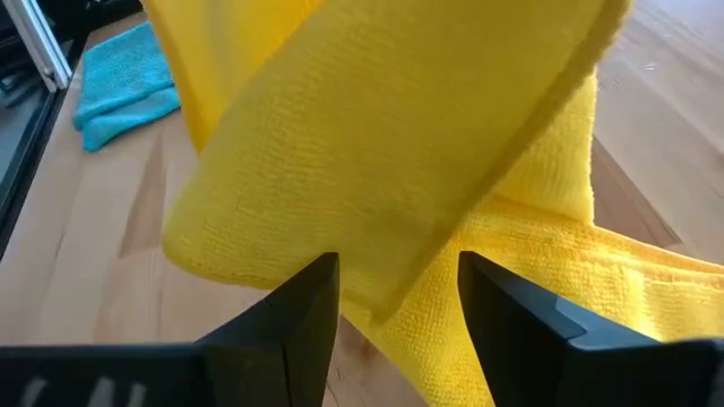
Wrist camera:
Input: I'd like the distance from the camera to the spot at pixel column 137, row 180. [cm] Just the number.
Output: 27.8
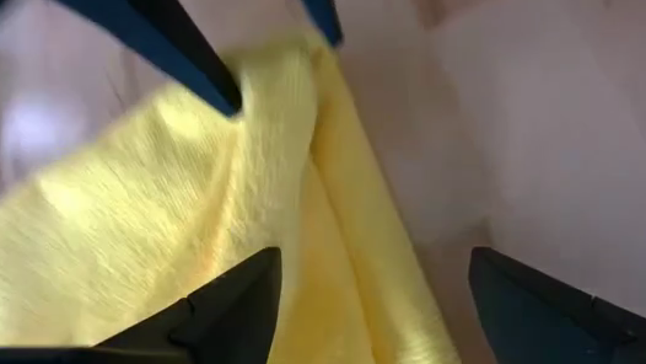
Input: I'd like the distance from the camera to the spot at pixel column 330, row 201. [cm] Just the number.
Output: 13.4
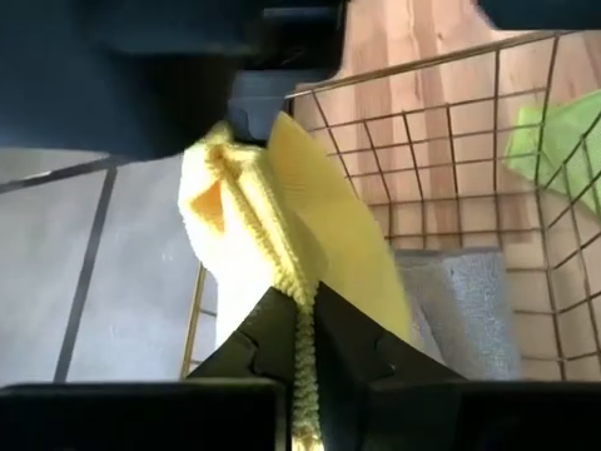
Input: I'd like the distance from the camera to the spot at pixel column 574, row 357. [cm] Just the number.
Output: 25.4
